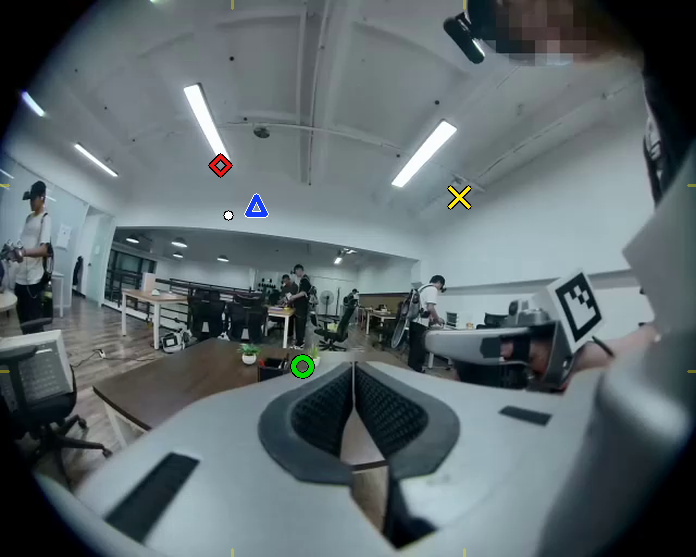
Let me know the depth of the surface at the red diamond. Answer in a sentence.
The surface at the red diamond appears at a camera distance of 2.66 meters.
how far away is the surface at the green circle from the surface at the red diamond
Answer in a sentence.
Going straight from the surface at the red diamond to the surface at the green circle covers 4.42 meters.
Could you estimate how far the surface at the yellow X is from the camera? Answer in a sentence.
By my estimate, the surface at the yellow X is 2.71 meters from the camera.
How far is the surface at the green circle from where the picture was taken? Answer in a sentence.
The surface at the green circle lies at roughly 0.76 meters from the camera.
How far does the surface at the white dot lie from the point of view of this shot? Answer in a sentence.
The surface at the white dot has a depth from the camera of 2.83 meters.
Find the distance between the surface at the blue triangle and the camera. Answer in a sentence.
The distance between the lens and the surface at the blue triangle is 2.98 meters.
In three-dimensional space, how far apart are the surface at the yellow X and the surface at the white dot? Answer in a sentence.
The actual distance between the surface at the yellow X and the surface at the white dot is close to 4.69 meters.
